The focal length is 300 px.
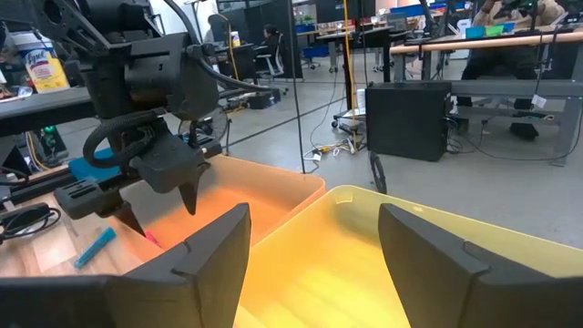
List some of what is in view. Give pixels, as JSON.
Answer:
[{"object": "yellow tray", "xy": [383, 264]}]

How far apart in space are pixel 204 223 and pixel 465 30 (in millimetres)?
2580

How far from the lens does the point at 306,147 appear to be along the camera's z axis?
301.2cm

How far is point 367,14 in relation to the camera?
9.828 feet

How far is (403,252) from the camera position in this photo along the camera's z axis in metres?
0.088

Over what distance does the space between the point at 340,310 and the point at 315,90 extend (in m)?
5.149

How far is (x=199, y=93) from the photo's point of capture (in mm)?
270

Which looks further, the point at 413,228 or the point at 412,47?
the point at 412,47

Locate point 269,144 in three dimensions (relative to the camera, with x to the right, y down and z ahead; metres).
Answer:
(-0.218, -0.245, 3.358)

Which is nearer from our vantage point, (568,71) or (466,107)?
(568,71)

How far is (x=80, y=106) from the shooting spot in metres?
0.873

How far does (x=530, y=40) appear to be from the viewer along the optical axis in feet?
5.863

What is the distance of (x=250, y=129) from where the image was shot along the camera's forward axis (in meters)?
3.967

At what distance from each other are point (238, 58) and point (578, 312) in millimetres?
5306

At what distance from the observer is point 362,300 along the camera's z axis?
273 millimetres

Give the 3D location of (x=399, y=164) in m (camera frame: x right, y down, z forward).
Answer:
(0.890, -0.012, 2.360)

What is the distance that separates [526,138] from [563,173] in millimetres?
623

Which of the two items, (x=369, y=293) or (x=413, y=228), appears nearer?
(x=413, y=228)
